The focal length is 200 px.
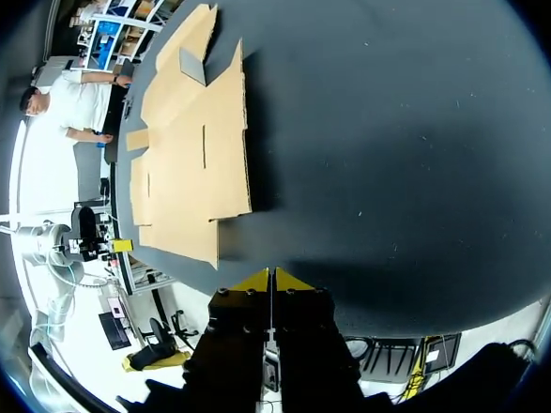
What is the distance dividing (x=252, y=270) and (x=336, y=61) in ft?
0.51

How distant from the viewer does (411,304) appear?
0.08 meters

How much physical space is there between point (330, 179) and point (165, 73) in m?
0.35

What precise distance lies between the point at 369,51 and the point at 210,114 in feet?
0.48

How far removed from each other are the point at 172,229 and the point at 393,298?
0.24 m

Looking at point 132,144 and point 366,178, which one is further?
point 132,144

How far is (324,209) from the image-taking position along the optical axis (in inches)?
4.20

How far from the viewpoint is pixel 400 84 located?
72 millimetres

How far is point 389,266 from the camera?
0.280 ft

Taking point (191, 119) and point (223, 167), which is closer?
point (223, 167)

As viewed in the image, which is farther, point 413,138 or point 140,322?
point 140,322

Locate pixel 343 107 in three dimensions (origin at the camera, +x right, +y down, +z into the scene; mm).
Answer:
(37, -54, 94)

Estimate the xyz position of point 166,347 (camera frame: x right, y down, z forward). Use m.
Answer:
(-1.325, 1.750, 1.688)

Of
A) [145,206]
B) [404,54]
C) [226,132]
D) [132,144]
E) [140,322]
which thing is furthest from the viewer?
[140,322]

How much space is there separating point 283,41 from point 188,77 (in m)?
0.15

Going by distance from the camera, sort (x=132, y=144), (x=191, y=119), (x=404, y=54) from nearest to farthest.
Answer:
1. (x=404, y=54)
2. (x=191, y=119)
3. (x=132, y=144)

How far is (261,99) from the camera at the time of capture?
0.421 feet

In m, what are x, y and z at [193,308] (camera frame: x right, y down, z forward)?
(-0.924, 1.167, 1.904)

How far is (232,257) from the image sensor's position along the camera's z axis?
0.518 feet

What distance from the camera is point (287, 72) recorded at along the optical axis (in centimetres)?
11.3

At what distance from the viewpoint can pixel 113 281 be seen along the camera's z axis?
179.6cm

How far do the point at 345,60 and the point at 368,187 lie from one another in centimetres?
7.6

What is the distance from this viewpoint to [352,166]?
0.10 metres
